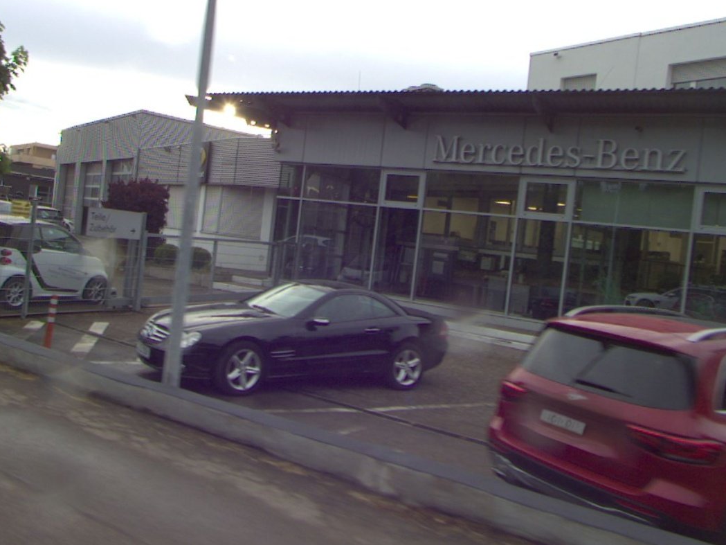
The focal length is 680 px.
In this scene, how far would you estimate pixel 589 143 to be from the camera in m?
15.4

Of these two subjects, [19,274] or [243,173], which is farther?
[243,173]

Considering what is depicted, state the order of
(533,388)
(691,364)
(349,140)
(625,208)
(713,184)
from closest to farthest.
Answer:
(691,364)
(533,388)
(713,184)
(625,208)
(349,140)

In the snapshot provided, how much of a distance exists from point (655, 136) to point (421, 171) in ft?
17.4

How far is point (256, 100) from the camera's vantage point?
17.4m

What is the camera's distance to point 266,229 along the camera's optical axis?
25.1m

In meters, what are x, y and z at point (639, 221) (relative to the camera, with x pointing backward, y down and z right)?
(-15.47, -1.09, 6.02)

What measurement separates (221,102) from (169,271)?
4.94 metres

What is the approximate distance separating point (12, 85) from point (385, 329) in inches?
294

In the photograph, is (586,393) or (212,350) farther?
(212,350)

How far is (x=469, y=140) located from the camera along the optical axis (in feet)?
54.7

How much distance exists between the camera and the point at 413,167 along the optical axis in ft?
56.9

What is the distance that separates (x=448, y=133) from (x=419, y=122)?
2.76 feet

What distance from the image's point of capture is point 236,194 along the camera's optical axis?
25827mm

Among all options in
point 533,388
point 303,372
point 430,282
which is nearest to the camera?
point 533,388

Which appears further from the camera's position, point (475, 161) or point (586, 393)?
point (475, 161)

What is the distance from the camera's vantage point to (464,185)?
22.5 metres

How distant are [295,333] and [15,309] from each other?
5.98 m

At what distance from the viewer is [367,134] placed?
17921 millimetres

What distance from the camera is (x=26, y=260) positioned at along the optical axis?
39.0 ft

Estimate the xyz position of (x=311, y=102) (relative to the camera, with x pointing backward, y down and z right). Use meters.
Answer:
(-17.78, -4.29, -1.38)

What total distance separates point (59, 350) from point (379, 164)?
10.3 m

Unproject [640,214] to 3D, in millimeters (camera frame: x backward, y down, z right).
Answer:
(-15489, -1241, 6047)
